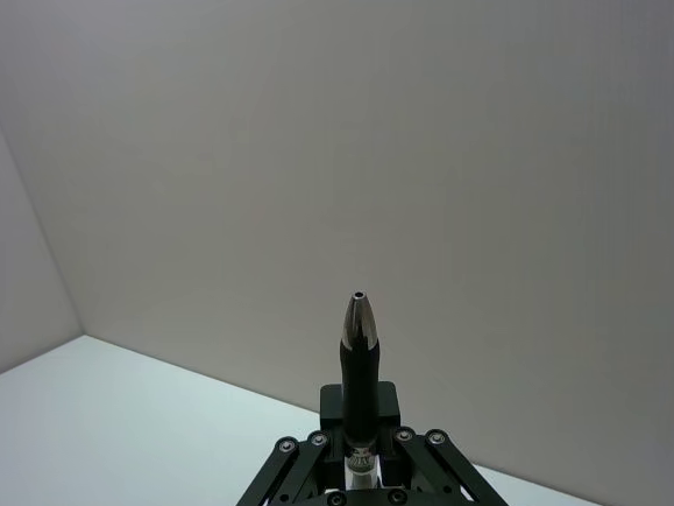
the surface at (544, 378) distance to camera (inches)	13.2
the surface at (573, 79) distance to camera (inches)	10.0
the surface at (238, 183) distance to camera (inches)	17.8
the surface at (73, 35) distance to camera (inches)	19.9
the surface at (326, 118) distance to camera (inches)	14.3
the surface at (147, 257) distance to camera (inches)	23.8
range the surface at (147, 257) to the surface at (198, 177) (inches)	7.1
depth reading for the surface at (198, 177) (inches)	19.0
